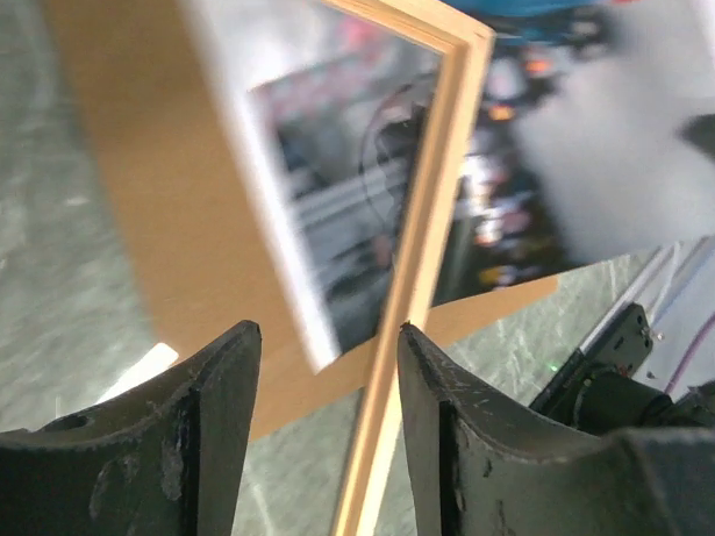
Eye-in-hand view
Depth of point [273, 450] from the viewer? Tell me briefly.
It's about 30.9 cm away.
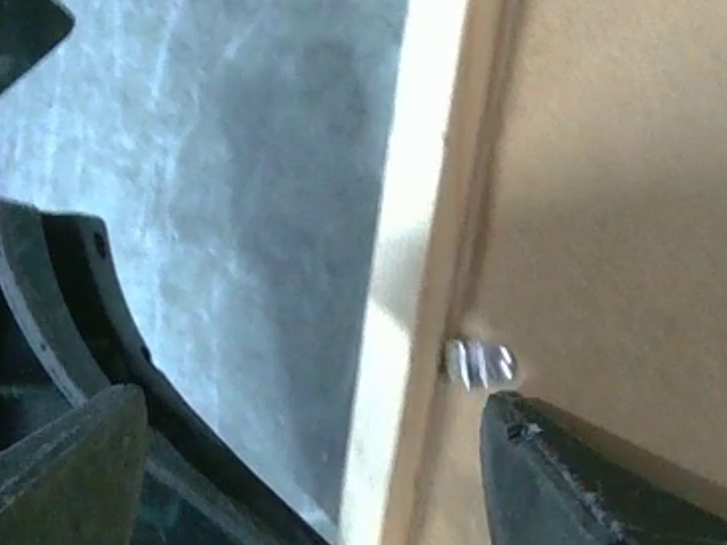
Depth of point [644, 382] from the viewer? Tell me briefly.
It's about 12.7 cm away.
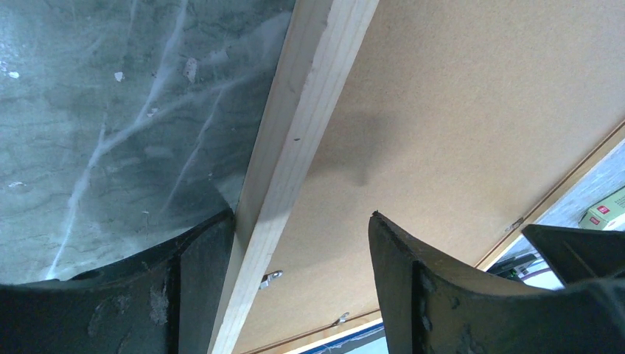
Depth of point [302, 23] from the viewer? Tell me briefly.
It's about 9.7 cm away.
